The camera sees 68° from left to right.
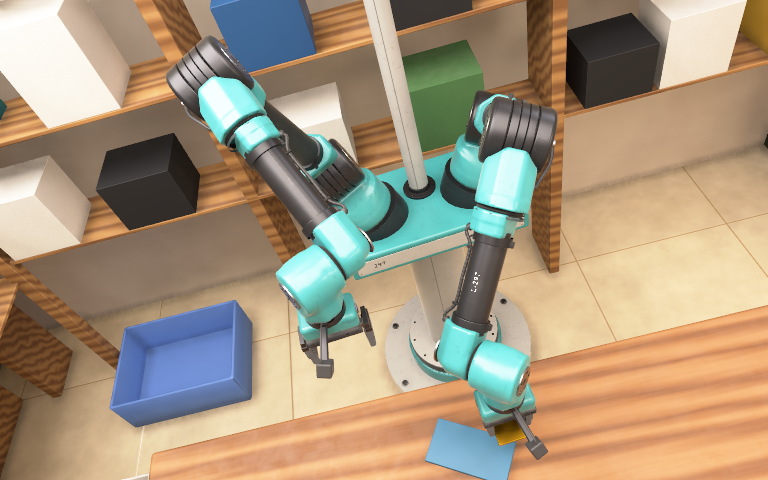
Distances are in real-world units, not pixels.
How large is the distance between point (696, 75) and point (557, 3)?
0.537 m

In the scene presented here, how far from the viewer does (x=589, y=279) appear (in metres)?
2.204

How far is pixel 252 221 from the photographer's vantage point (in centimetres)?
232.9

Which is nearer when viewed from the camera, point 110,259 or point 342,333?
point 342,333

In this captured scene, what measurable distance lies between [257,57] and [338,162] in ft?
1.163

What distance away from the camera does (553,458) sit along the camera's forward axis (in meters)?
1.067

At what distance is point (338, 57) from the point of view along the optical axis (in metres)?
1.848

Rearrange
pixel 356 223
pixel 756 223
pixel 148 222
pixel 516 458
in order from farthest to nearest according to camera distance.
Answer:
pixel 756 223 → pixel 148 222 → pixel 356 223 → pixel 516 458

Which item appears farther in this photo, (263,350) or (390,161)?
(263,350)

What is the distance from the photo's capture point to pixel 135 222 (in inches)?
68.31

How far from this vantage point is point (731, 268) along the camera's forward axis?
6.909 ft

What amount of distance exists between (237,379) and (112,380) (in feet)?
2.213

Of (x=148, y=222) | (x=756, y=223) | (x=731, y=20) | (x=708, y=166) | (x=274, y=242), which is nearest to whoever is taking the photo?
(x=731, y=20)

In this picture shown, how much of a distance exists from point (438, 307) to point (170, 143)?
95.7cm

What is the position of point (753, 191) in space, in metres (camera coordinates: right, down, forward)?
(1.503, -0.197, 2.306)

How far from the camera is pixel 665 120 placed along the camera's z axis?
225.9 centimetres

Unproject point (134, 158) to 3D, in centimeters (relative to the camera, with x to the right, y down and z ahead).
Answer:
(-74.1, -24.2, 168.4)

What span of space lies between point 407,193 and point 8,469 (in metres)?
1.956

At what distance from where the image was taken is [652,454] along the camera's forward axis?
1036 mm

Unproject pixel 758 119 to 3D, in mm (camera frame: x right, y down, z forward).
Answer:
(1540, -495, 2331)

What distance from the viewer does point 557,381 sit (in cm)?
116.1

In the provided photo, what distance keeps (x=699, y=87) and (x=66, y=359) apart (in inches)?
111.25

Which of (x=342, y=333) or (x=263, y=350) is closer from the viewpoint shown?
(x=342, y=333)
